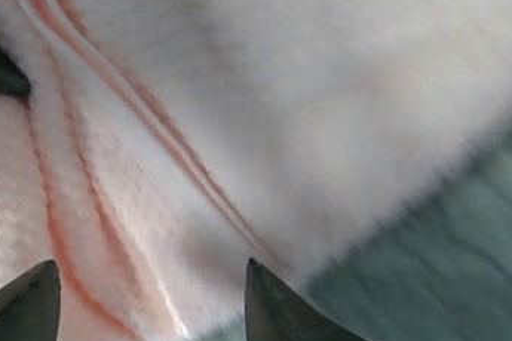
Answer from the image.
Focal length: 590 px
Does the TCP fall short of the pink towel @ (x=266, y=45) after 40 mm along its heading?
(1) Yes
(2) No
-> 2
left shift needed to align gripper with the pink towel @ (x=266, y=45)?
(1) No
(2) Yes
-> 1
